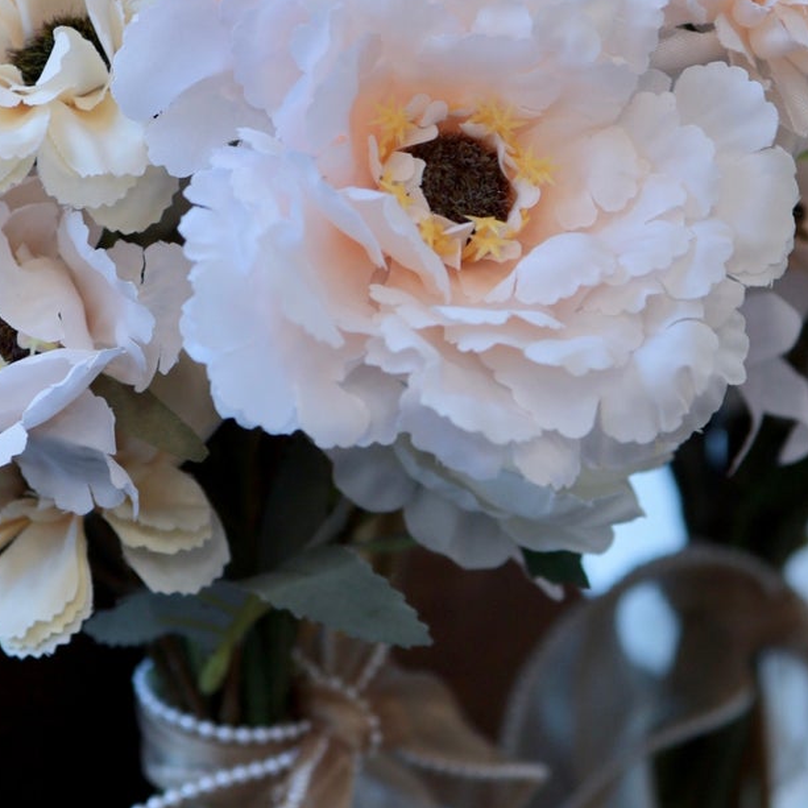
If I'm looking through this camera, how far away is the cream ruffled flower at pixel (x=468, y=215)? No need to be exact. 449 mm
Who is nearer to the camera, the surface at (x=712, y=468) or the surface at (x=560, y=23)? The surface at (x=560, y=23)
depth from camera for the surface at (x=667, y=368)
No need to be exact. 428 mm
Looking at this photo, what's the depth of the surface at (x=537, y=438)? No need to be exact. 426 mm
